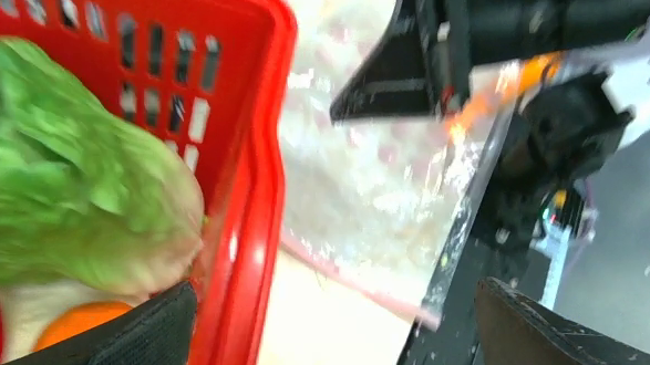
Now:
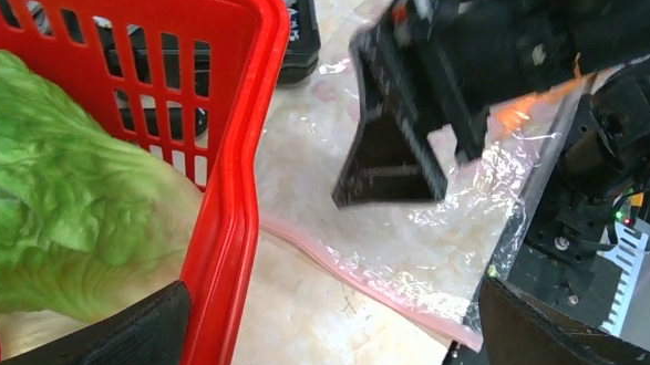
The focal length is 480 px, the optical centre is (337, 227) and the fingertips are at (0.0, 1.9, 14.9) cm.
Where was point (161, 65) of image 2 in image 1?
[173, 62]
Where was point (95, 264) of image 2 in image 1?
[116, 232]
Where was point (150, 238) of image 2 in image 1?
[161, 212]
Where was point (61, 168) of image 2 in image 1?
[95, 142]
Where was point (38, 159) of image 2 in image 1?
[78, 132]
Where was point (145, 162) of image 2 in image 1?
[154, 146]
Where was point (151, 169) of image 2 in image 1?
[158, 154]
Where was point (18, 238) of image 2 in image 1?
[60, 200]
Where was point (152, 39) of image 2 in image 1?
[170, 39]
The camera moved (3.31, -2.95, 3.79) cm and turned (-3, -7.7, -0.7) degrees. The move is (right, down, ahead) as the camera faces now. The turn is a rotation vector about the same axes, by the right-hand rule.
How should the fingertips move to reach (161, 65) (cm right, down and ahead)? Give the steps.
In image 1: (173, 62)
Lens distortion: small
With the camera's turn undone = (173, 62) rotated by (3, 7.7, 0.7) degrees = (242, 38)
Disparity in x = 242 − 161 = 81 px
Pixels from centre = 242 − 337 = -95 px
Depth = (focal length × move right − pixels from centre × move ahead) / disparity = (480 × 3.31 − (-95) × 3.79) / 81 = (1588.8 − (-360.05)) / 81 = 1948.85 / 81 = 24.1 cm
Right of the camera = (x − centre x) × depth / focal length = (161 − 337) × 24.1 / 480 = -8.8 cm
Down from the camera = (y − centre y) × depth / focal length = (65 − 227) × 24.1 / 480 = -8.1 cm
Offset = (right, down, depth) − fingertips = (-8.8, -8.1, 24.1) − (0.0, 1.9, 14.9) = (-8.8, -10.0, 9.2) cm
Between the fingers? no
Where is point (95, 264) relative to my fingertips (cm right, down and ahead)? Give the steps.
In image 1: (116, 232)
Lens distortion: small
With the camera's turn undone = (116, 232) rotated by (3, 7.7, 0.7) degrees = (190, 205)
Disparity in x = 190 − 95 = 95 px
Pixels from centre = 190 − 337 = -147 px
Depth = (focal length × move right − pixels from centre × move ahead) / disparity = (480 × 3.31 − (-147) × 3.79) / 95 = (1588.8 − (-557.13)) / 95 = 2145.93 / 95 = 22.6 cm
Right of the camera = (x − centre x) × depth / focal length = (95 − 337) × 22.6 / 480 = -11.4 cm
Down from the camera = (y − centre y) × depth / focal length = (264 − 227) × 22.6 / 480 = 1.7 cm
Offset = (right, down, depth) − fingertips = (-11.4, 1.7, 22.6) − (0.0, 1.9, 14.9) = (-11.4, -0.2, 7.7) cm
Between the fingers? no
